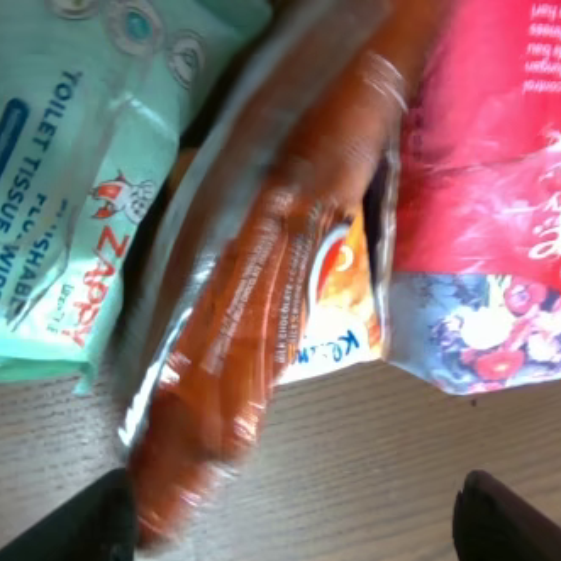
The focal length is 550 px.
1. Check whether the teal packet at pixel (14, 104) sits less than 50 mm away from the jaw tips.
No.
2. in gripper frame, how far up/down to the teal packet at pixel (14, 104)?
60 mm up.
